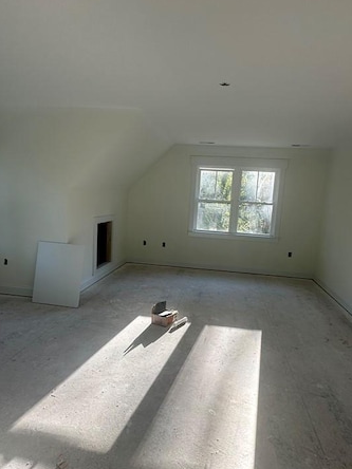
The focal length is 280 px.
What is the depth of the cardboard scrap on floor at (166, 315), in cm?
310.7
